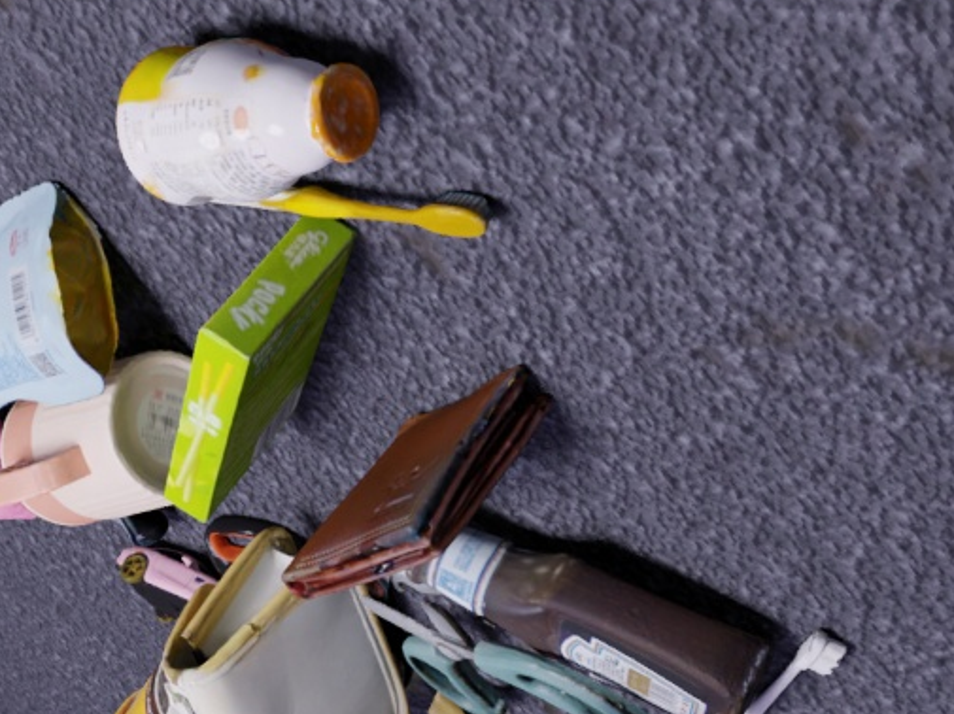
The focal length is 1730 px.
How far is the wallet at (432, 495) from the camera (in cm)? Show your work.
Edges: (522, 366), (333, 590)
Real size ≈ 13.2 cm
Apparent size = √((522 − 333)² + (590 − 366)²) = 293 px
Distance from the camera = focal length × real size / apparent size = 1730 × 13.2 / 293 = 77.9 cm
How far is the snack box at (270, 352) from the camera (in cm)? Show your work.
Edges: (303, 218), (197, 520)
Real size ≈ 14.6 cm
Apparent size = √((303 − 197)² + (520 − 218)²) = 320 px
Distance from the camera = focal length × real size / apparent size = 1730 × 14.6 / 320 = 78.9 cm
